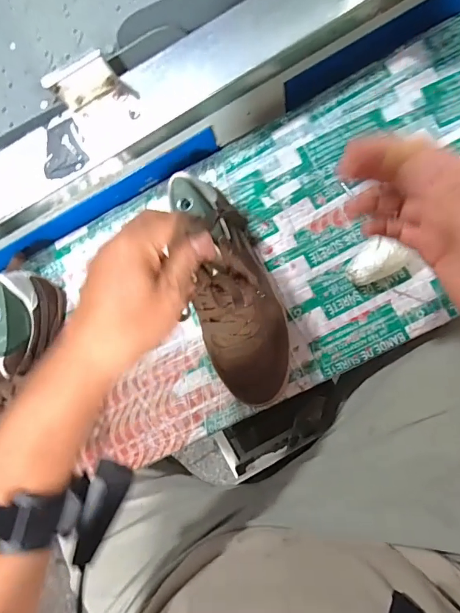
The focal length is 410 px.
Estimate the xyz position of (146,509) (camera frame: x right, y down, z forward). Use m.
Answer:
(-0.107, 0.260, 0.522)

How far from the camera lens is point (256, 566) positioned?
35.5 cm

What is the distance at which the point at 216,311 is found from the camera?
429 millimetres

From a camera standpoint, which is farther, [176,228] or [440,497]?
[440,497]

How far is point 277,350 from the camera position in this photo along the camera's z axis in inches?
17.96

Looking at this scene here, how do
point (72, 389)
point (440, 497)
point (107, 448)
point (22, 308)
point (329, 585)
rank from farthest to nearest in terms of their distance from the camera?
point (107, 448) → point (22, 308) → point (440, 497) → point (329, 585) → point (72, 389)

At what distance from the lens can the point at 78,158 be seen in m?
0.465

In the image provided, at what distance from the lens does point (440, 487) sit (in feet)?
1.350

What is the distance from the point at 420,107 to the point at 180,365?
431 millimetres

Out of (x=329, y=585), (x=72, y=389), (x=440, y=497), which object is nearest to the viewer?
(x=72, y=389)

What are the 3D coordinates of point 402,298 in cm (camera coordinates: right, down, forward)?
(20.2, -0.9, 47.7)

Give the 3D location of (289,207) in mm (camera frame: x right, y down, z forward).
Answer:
(73, -122, 503)

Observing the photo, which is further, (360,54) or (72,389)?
(360,54)

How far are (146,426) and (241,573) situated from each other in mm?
216

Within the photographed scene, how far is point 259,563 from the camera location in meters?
0.358

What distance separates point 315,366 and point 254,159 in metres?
0.267

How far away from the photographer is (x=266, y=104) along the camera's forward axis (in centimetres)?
51.2

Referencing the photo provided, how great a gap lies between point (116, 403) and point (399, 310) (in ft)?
1.203

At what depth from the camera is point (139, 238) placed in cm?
28.8

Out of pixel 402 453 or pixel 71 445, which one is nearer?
pixel 71 445

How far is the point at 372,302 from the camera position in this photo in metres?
0.482

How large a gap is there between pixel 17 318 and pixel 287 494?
367 mm

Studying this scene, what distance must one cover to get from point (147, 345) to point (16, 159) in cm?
33.5
